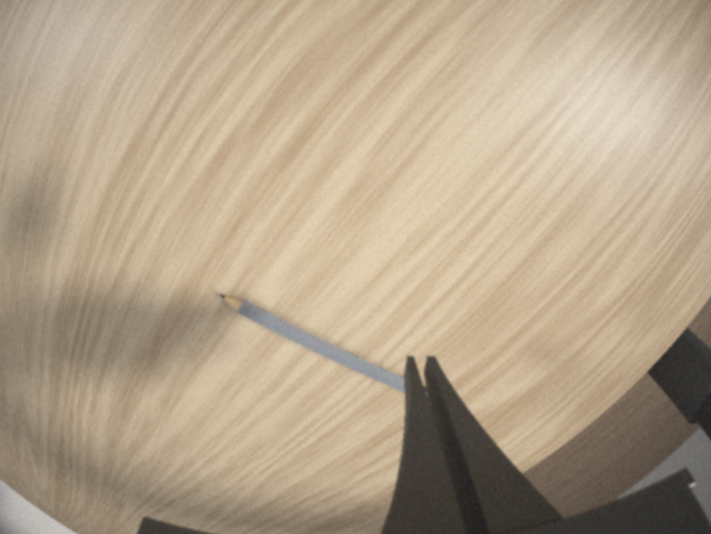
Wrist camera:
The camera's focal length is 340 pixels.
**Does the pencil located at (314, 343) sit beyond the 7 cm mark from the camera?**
Yes

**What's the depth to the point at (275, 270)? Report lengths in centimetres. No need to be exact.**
About 17 cm

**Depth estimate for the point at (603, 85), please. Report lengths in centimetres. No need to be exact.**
About 13 cm

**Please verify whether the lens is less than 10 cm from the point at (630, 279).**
No

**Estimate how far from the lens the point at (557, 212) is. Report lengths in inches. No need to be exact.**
About 6 in

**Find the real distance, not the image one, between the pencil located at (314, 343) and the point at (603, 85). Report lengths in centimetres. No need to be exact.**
About 21 cm

